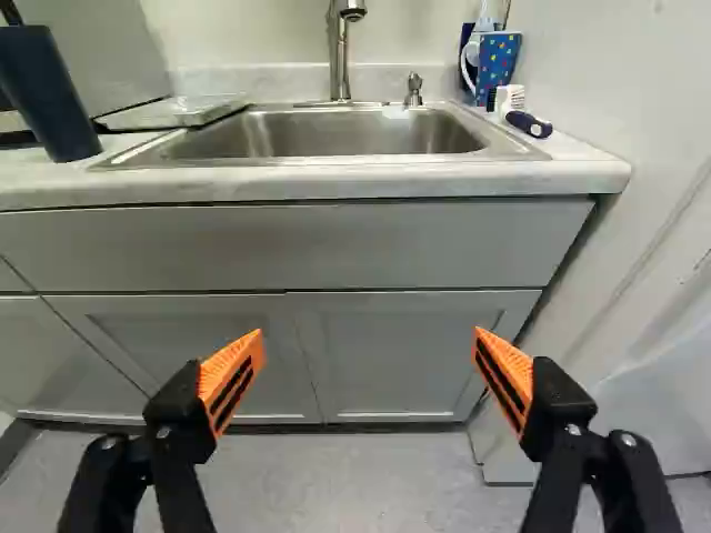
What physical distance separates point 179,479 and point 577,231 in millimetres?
494

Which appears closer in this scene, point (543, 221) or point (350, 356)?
point (543, 221)

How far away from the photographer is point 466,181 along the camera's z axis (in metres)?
0.34

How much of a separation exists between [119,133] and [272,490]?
0.93 m

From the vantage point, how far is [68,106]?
0.36 m

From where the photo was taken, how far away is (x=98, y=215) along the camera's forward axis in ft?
1.20

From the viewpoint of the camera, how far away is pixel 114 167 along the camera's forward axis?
0.36m

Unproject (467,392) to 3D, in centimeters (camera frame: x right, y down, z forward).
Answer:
(26.2, 29.5, 68.7)

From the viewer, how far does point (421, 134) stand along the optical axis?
0.70m

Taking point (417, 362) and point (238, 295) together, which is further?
point (417, 362)

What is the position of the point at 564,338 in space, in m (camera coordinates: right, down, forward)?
(0.342, 0.103, 0.454)

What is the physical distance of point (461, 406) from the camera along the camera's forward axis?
73.7 centimetres

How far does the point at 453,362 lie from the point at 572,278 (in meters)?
0.28

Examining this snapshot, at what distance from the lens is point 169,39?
0.70 m

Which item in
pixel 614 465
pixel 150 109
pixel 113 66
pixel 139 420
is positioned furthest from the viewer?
pixel 139 420

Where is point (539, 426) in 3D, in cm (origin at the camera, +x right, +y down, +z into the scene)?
(7.4, 6.3, 11.3)

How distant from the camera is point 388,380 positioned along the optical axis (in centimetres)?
63.7

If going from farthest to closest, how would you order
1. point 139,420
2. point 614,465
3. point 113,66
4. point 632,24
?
point 139,420
point 113,66
point 632,24
point 614,465

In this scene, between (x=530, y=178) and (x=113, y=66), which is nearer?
(x=530, y=178)

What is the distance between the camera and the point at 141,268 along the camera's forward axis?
0.42 m

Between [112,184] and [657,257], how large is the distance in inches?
26.99

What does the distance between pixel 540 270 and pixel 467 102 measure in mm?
552

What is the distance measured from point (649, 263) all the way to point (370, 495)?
2.627 feet
